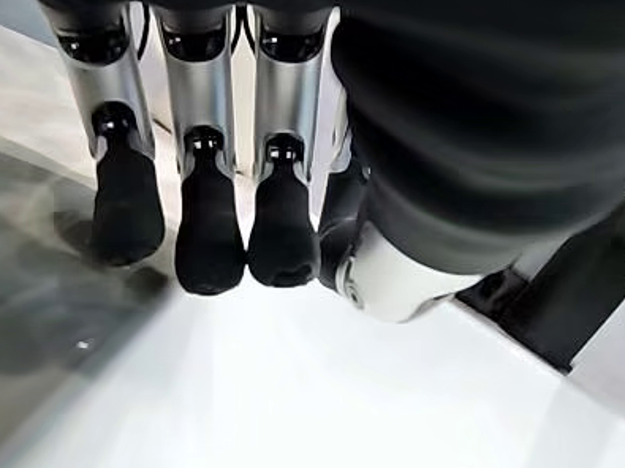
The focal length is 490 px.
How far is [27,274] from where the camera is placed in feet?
0.261

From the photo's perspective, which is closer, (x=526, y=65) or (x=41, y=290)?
(x=526, y=65)

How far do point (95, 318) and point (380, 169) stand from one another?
0.058 m

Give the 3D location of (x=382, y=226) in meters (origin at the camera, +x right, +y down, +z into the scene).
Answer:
(0.012, -0.001, 0.086)

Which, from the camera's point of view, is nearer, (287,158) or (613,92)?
(613,92)

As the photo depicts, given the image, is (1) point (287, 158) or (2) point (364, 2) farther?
(1) point (287, 158)

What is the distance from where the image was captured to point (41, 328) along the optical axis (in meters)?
0.070

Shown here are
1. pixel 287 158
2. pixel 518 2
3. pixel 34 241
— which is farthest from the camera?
pixel 287 158

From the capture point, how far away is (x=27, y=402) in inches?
2.30

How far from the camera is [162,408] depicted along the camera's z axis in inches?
3.42

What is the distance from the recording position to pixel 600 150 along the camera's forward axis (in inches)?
2.87

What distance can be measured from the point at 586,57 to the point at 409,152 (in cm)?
2.3

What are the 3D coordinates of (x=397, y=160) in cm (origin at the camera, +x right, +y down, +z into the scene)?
(1.1, -1.0, 6.6)

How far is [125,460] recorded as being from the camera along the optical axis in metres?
0.071

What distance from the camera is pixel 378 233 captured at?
88 millimetres

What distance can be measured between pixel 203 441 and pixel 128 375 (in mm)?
20

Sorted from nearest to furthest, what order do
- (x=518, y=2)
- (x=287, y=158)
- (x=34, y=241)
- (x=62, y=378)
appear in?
(x=518, y=2), (x=62, y=378), (x=34, y=241), (x=287, y=158)

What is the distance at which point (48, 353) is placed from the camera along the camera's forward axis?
6.7 cm

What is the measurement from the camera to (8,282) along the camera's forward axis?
7.4cm

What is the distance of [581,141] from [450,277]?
0.034 m

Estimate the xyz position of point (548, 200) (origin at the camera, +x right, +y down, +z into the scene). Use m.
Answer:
(0.037, -0.006, 0.083)

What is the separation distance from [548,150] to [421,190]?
1.6 cm

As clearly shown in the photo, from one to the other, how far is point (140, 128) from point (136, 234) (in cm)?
2.9
